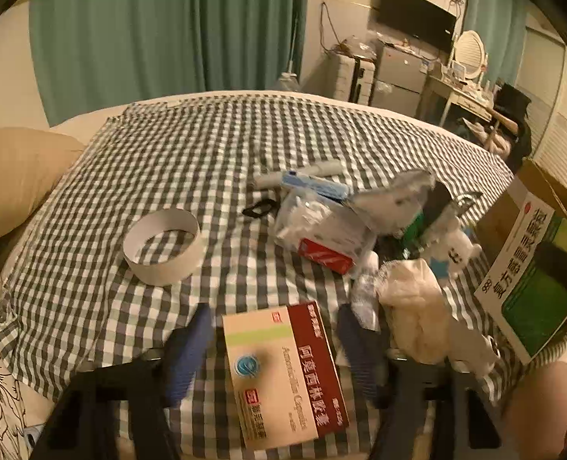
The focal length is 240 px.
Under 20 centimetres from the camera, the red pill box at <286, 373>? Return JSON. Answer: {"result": true}
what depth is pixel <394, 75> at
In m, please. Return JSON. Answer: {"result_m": 1.320}
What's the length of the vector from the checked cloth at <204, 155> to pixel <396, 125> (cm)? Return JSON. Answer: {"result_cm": 40.6}
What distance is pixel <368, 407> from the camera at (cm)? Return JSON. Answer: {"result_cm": 13.9}
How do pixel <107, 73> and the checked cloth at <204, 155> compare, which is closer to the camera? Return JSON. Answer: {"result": "checked cloth at <204, 155>"}
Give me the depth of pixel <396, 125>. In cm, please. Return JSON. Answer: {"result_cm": 45.4}
